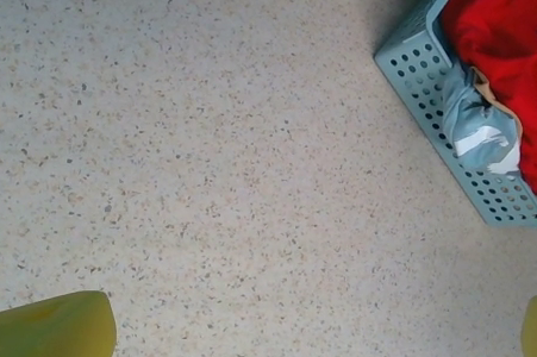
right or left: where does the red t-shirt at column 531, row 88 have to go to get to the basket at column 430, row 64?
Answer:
left
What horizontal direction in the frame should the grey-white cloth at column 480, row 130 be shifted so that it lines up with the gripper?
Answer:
left
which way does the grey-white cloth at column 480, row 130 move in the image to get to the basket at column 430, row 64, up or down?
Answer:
up
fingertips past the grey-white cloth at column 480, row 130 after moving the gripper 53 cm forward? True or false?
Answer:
true
